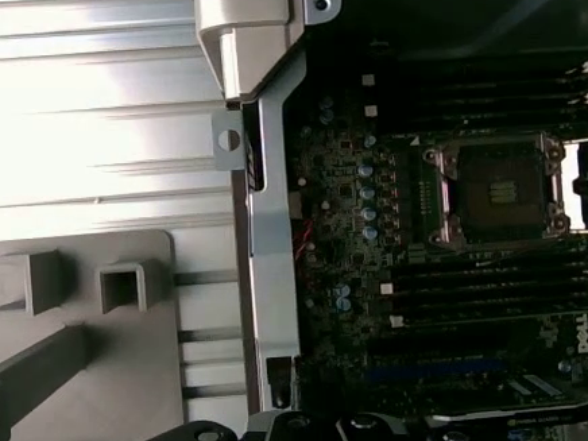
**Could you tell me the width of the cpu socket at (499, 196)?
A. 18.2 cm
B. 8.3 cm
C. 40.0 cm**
B.

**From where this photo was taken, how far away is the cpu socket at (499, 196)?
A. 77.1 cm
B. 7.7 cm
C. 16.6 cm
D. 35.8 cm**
D.

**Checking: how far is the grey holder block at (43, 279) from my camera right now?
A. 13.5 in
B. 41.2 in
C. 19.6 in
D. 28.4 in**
A.

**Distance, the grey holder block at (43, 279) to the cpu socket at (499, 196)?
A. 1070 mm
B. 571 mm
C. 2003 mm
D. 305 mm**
D.

